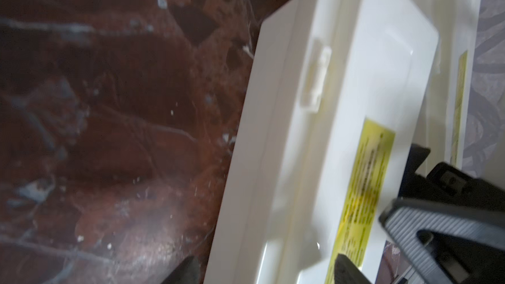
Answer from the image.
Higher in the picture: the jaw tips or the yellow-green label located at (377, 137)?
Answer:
the yellow-green label located at (377, 137)
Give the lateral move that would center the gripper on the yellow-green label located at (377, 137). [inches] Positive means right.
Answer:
+2.5
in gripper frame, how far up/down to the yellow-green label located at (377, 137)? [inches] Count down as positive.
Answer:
-1.9
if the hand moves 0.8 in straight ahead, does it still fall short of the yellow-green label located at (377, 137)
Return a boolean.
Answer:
true
